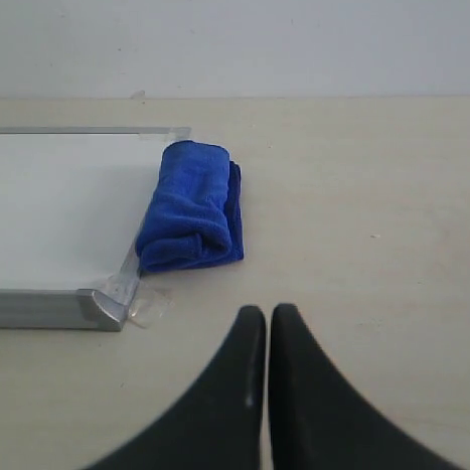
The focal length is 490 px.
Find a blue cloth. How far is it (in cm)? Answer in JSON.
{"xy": [191, 228], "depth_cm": 37.9}
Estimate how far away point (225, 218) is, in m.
0.423
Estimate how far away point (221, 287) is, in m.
0.375
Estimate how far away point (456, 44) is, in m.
0.606
